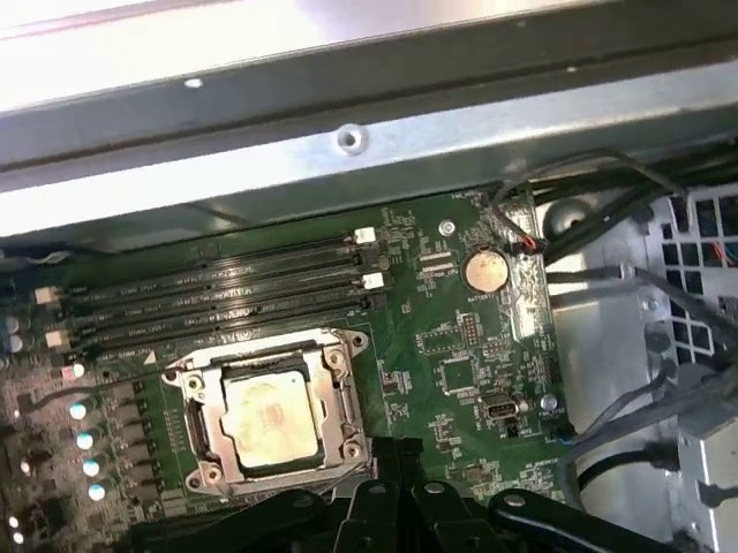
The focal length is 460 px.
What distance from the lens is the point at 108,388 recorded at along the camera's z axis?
224 millimetres

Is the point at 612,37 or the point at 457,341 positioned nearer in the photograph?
the point at 612,37

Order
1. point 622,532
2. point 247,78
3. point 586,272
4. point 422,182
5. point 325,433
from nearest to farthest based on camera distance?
point 247,78 → point 622,532 → point 422,182 → point 325,433 → point 586,272

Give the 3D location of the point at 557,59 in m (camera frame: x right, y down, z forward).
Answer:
(0.030, -0.035, 0.071)

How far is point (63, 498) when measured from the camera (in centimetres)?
22.8

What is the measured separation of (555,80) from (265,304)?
174mm

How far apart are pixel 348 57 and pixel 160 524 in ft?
0.795

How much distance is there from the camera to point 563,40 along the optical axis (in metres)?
0.071

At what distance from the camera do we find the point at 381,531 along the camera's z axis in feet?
0.305

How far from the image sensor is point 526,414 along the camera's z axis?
228 millimetres

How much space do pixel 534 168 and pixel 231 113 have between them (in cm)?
14.9

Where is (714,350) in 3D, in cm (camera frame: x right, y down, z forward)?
(15.9, 3.2, 20.6)

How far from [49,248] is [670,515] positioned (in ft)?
1.105

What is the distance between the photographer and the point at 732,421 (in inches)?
5.72

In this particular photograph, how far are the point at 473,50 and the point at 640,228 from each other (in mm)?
213

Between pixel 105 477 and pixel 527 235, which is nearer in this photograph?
pixel 527 235

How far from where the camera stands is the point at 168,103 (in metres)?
0.070

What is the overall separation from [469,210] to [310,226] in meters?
0.077

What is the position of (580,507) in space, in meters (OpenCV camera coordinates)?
(0.106, 0.112, 0.224)

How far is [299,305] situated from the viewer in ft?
0.729

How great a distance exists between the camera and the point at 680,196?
0.682 feet

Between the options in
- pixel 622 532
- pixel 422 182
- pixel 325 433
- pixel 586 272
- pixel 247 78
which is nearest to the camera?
pixel 247 78

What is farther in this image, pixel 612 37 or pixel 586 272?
pixel 586 272
